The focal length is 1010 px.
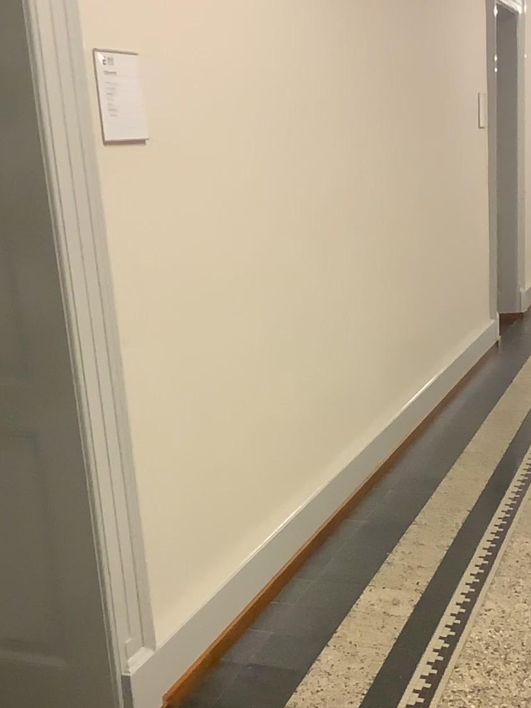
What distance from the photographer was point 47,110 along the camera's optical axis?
7.59 feet

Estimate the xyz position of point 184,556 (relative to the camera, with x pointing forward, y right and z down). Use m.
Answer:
(2.95, -0.24, 0.60)

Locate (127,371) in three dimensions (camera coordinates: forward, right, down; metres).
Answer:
(2.62, -0.36, 0.05)

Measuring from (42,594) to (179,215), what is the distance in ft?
3.65

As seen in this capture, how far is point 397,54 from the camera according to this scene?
16.1 ft

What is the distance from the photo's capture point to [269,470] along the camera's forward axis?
356cm

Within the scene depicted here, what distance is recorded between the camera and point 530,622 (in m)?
3.08

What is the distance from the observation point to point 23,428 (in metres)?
2.48

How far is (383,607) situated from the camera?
10.8 feet

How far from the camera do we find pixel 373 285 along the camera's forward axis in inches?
182

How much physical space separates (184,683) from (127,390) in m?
0.90

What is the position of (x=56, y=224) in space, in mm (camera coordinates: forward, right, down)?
(2352, -478, -294)

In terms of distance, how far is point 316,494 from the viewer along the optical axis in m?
3.99

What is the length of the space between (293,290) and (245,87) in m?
0.77

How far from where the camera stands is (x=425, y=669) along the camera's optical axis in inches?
112
